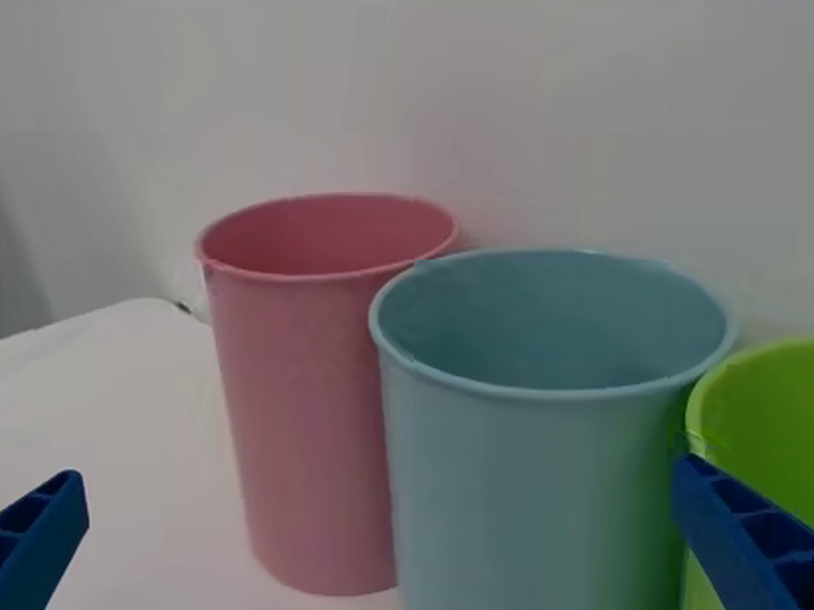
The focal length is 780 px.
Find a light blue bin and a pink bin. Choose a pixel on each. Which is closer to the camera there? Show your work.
Light blue bin: pixel (543, 498), depth ~ 30.6 cm
Pink bin: pixel (313, 401), depth ~ 44.2 cm
Compare the depths: 30.6 < 44.2
Closer to the camera: light blue bin
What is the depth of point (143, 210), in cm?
96.3
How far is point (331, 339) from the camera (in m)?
0.42
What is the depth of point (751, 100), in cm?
36.2
